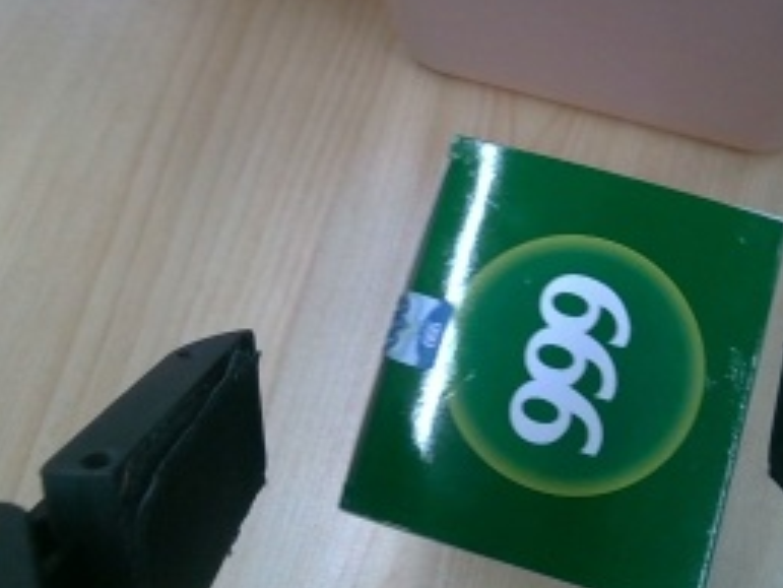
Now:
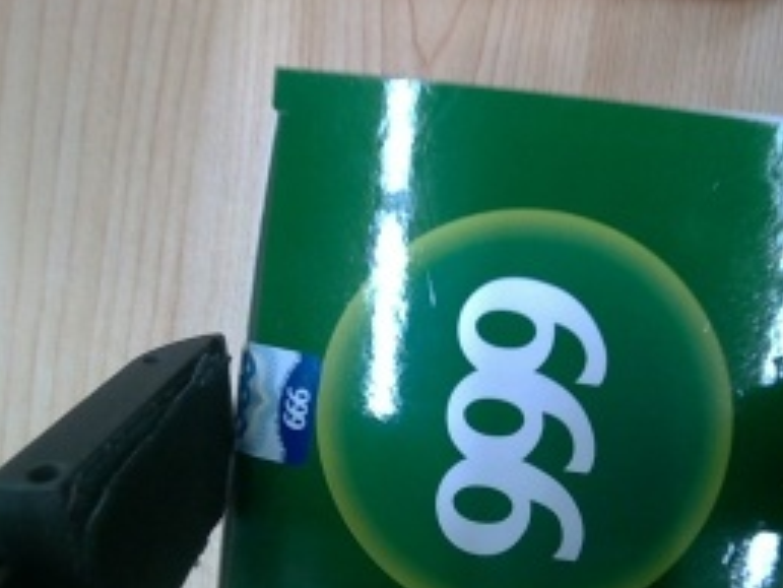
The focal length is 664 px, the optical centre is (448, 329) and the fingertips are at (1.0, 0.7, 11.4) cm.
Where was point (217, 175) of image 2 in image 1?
[350, 214]
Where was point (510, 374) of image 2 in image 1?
[569, 332]
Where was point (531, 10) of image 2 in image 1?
[597, 137]
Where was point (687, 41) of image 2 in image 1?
[705, 176]
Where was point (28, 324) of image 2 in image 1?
[186, 299]
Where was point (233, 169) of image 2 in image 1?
[362, 211]
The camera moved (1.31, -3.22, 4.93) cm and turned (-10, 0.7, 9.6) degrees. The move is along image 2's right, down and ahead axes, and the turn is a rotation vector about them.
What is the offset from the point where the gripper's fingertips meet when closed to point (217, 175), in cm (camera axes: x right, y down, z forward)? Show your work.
Same point in image 1: (350, 214)
Lens distortion: small
Corrected for the turn = (350, 214) rotated by (10, -0.7, -9.6) degrees = (308, 110)
Disparity in x = 308 - 217 = 91 px
Pixels from centre = 308 - 448 = -140 px
Depth = (focal length * move right - pixels from centre * move ahead) / disparity = (664 * 1.31 - (-140) * 4.93) / 91 = (869.84 - (-690.2)) / 91 = 1560.04 / 91 = 17.1 cm
Right of the camera = (x - centre x) * depth / focal length = (217 - 448) * 17.1 / 664 = -5.9 cm
Down from the camera = (y - centre y) * depth / focal length = (175 - 329) * 17.1 / 664 = -4.0 cm
From the fingertips = (right, down, depth) - fingertips = (-5.9, -4.0, 17.1) - (1.0, 0.7, 11.4) = (-6.9, -4.7, 5.7) cm
Is that point where the fingertips would close? no
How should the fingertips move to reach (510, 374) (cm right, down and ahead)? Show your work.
Same point in image 1: (569, 332)
Lens distortion: small
Corrected for the turn = (569, 332) rotated by (10, -0.7, -9.6) degrees = (552, 196)
Disparity in y = 196 - 374 = -178 px
Pixels from centre = 196 - 329 = -133 px
Depth = (focal length * move down - pixels from centre * move ahead) / disparity = (664 * (-3.22) - (-133) * 4.93) / (-178) = (-2138.08 - (-655.69)) / (-178) = -1482.39 / (-178) = 8.3 cm
Right of the camera = (x - centre x) * depth / focal length = (510 - 448) * 8.3 / 664 = 0.8 cm
Down from the camera = (y - centre y) * depth / focal length = (374 - 329) * 8.3 / 664 = 0.6 cm
From the fingertips = (right, down, depth) - fingertips = (0.8, 0.6, 8.3) - (1.0, 0.7, 11.4) = (-0.2, -0.1, -3.1) cm
Is that point where the fingertips would close? maybe
